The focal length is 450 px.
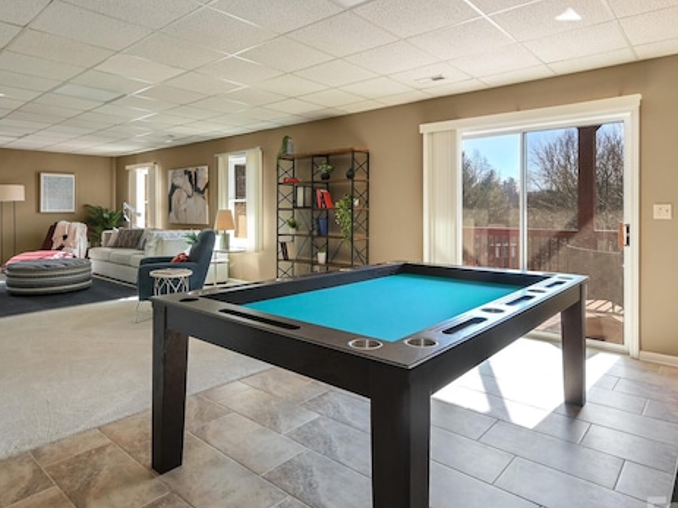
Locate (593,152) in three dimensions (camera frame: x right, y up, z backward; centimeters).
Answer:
(231, 93, -415)

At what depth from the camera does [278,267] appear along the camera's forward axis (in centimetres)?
665

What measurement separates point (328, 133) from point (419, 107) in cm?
136

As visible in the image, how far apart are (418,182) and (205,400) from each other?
10.6 ft

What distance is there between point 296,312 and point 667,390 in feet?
8.82

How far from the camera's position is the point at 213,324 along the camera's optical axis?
181 centimetres

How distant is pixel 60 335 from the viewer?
14.2ft

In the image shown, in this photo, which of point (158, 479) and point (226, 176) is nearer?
point (158, 479)

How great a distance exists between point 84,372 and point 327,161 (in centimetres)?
366

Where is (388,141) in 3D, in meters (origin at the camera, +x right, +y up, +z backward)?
(0.58, 1.34, -5.31)

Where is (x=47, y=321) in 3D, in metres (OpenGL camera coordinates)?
(-3.12, -0.71, -4.84)

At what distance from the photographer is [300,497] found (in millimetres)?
1971

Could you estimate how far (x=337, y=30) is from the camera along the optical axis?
3.01 m

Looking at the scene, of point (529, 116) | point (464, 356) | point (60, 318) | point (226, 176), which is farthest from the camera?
point (226, 176)

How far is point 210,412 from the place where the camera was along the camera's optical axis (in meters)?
2.77

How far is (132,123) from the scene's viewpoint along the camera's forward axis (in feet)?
20.5

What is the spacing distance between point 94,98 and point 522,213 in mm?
4683

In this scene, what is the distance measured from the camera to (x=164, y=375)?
2087 mm

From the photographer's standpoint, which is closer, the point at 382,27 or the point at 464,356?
the point at 464,356

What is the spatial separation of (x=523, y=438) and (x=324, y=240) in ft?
13.2

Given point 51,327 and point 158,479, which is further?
point 51,327

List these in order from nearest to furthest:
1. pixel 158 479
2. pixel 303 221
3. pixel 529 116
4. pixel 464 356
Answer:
pixel 464 356, pixel 158 479, pixel 529 116, pixel 303 221

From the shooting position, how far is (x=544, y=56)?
140 inches
